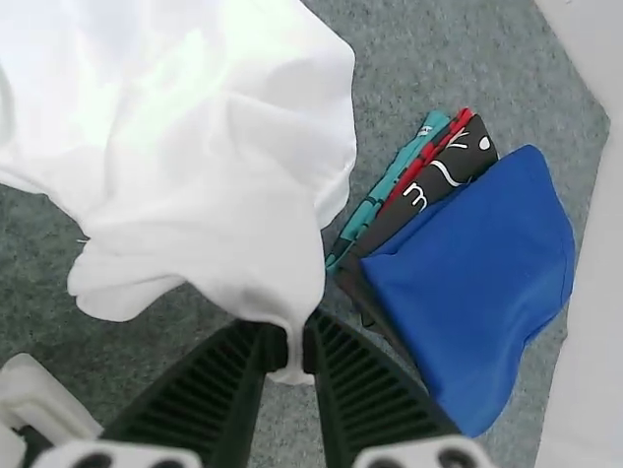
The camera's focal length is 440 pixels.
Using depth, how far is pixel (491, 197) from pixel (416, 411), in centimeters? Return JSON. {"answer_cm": 24.8}
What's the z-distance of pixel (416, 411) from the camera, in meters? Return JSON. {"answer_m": 0.087}
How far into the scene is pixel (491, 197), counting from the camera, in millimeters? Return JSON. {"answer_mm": 304}
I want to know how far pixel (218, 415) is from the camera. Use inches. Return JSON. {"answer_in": 3.5}
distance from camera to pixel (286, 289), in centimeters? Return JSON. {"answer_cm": 13.4}
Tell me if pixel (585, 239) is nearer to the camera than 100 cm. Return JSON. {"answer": true}
